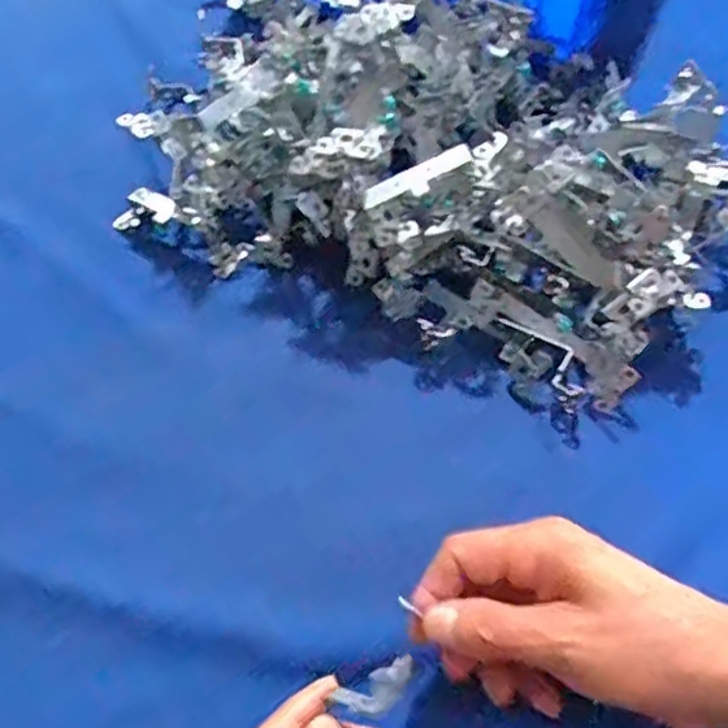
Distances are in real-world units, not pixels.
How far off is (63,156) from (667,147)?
447 millimetres

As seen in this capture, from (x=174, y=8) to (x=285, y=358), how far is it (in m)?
0.383

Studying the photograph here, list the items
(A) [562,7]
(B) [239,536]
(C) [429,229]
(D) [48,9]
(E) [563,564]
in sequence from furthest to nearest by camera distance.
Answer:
(D) [48,9] → (A) [562,7] → (C) [429,229] → (B) [239,536] → (E) [563,564]

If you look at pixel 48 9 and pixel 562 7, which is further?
pixel 48 9

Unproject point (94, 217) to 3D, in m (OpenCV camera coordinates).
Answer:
(-0.200, -0.108, 0.548)

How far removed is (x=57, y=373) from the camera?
1.534 ft

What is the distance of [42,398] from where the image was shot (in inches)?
18.09

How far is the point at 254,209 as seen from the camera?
1.682 feet

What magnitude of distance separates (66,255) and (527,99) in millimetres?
365

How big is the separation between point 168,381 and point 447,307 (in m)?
0.181

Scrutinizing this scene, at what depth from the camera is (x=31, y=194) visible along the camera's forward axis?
0.563m

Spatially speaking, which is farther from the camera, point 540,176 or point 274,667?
point 540,176

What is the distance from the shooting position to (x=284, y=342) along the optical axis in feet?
1.557

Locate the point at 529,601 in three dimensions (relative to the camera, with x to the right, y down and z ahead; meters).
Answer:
(0.070, 0.100, 0.313)

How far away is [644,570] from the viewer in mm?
309

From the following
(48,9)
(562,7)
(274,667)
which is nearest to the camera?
(274,667)

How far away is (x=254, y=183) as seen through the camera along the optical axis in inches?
19.99

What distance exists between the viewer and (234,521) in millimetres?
421

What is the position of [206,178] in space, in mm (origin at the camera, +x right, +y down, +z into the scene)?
(-109, -128, 512)

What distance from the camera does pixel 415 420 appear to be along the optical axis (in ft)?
1.456

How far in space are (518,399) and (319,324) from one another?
5.34 inches

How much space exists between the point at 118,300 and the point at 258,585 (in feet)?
0.717

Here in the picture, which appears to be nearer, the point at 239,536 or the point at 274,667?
the point at 274,667
